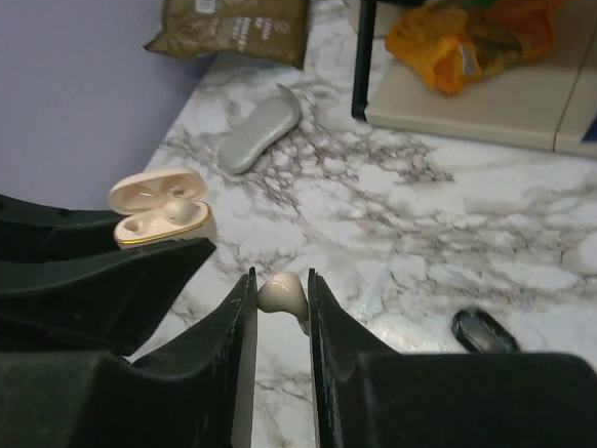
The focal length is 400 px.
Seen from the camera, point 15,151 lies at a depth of 61.9 cm.
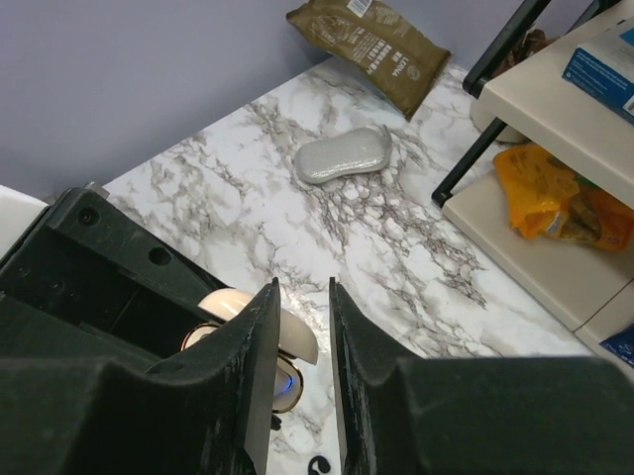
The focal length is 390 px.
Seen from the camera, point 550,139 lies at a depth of 35.4 cm.
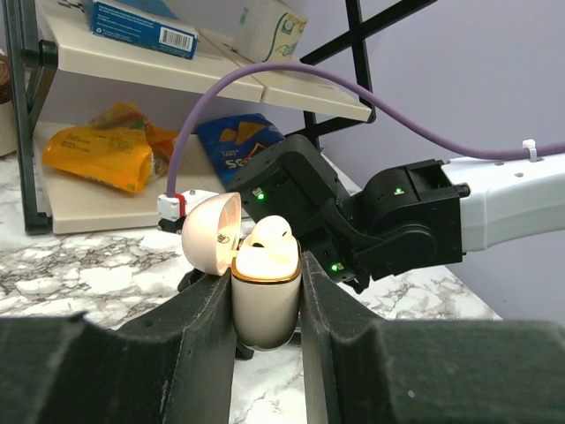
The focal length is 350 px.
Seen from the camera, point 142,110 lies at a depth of 65.0 cm.
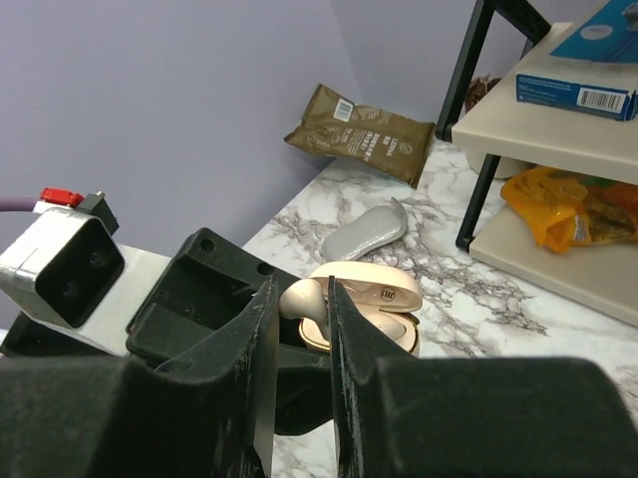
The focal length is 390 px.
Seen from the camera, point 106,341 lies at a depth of 18.4 cm.
